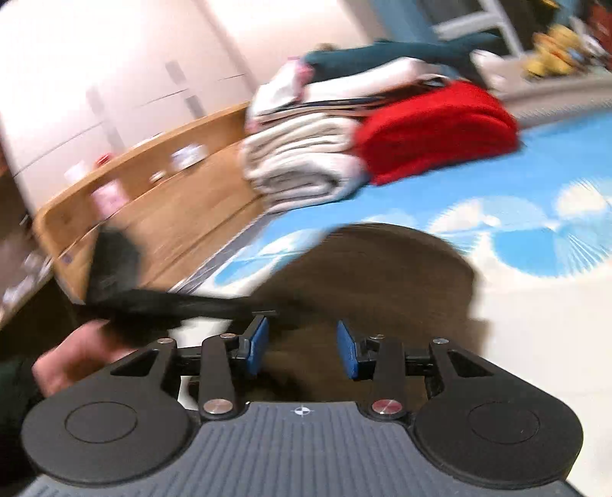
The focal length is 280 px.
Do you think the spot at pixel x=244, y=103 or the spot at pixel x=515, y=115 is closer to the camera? the spot at pixel x=515, y=115
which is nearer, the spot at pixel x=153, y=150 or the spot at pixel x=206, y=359 the spot at pixel x=206, y=359
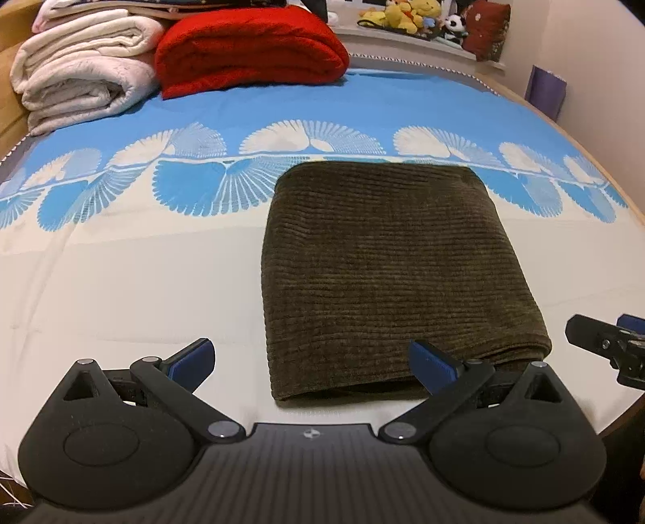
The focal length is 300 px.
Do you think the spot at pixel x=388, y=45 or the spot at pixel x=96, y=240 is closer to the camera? the spot at pixel x=96, y=240
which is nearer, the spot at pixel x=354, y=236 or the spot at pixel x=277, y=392 the spot at pixel x=277, y=392
